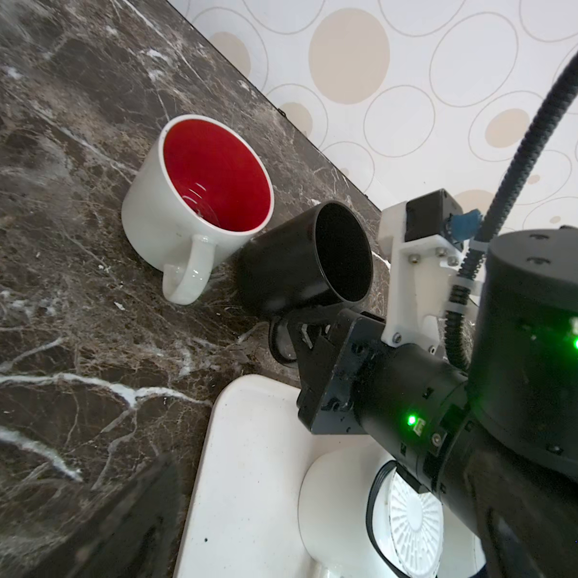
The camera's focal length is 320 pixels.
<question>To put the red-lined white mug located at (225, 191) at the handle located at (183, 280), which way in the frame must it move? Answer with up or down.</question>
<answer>Down.</answer>
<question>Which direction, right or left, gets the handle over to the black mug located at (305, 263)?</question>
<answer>Right.</answer>
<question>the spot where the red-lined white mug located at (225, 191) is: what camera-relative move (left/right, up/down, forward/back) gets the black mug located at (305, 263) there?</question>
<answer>Left 6.9cm, up 5.9cm, forward 3.4cm.</answer>
